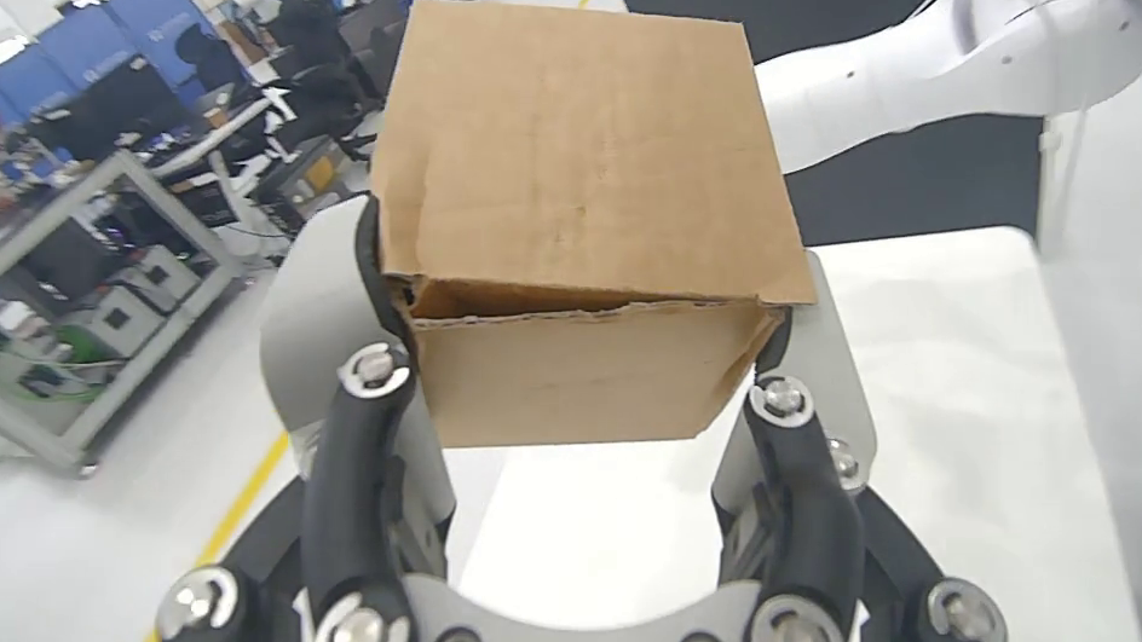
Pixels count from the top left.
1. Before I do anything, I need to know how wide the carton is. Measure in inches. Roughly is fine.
3 inches wide.
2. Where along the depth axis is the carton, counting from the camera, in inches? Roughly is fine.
4 inches.
